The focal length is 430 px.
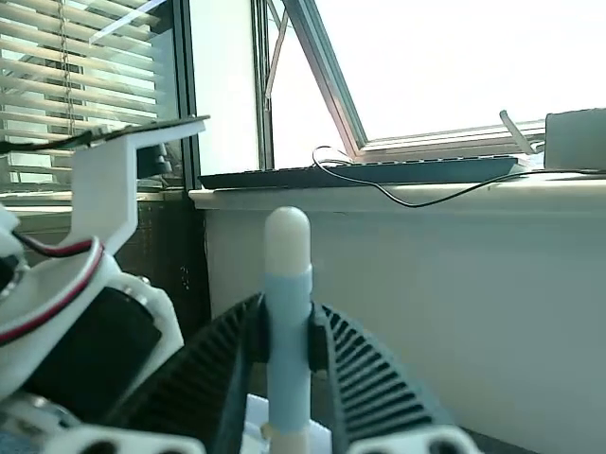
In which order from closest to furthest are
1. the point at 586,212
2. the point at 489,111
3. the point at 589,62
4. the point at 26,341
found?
the point at 26,341 < the point at 586,212 < the point at 589,62 < the point at 489,111

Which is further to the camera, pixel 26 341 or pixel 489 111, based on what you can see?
pixel 489 111

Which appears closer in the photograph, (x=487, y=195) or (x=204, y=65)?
(x=487, y=195)

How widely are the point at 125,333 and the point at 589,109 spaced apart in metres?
0.391

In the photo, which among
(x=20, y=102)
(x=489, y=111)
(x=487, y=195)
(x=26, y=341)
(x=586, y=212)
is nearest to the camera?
(x=26, y=341)

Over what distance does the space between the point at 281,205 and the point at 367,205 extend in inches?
5.72

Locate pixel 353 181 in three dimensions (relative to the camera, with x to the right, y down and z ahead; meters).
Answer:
(0.045, -0.052, 0.477)

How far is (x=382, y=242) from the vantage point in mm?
515

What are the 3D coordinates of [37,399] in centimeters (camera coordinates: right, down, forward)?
(-7.1, 4.5, 11.0)

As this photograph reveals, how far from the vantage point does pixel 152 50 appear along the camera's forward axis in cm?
71.3

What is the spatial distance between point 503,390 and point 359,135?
2.388 feet

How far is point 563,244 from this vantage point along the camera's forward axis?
15.10 inches

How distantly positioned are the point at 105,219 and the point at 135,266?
602 millimetres

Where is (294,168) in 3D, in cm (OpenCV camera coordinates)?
(-2.4, -7.4, 53.6)

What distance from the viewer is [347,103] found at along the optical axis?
1014mm

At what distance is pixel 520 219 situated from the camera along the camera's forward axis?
0.403 meters

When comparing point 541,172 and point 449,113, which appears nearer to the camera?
point 541,172

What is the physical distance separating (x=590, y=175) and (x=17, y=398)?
15.93 inches

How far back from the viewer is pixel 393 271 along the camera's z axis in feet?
1.676

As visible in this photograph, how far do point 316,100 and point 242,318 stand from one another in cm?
93.5

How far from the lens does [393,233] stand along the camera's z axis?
50.2cm

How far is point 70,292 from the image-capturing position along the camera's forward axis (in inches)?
4.45

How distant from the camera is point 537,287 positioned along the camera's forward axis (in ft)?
1.331
